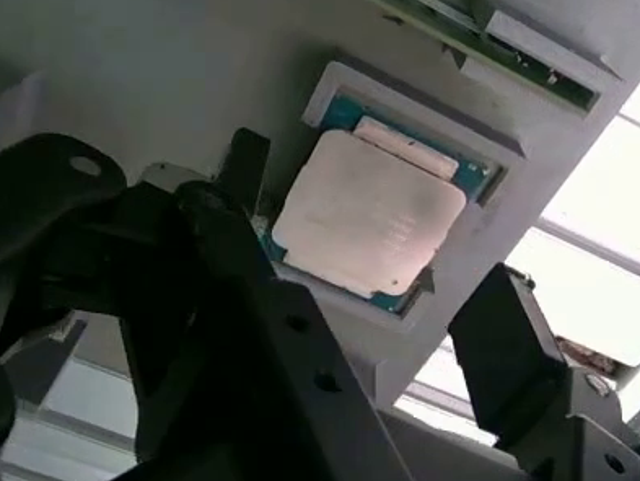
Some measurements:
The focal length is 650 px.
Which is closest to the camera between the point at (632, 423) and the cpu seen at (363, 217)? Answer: the cpu seen at (363, 217)
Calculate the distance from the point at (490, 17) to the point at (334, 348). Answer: 3 in
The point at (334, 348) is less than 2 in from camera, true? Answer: nope
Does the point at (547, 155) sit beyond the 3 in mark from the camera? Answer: yep
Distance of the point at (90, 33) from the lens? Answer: 7 in
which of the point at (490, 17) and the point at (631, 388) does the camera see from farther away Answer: the point at (631, 388)
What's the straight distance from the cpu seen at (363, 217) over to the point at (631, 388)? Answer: 5 in
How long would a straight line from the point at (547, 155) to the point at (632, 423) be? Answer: 5 in
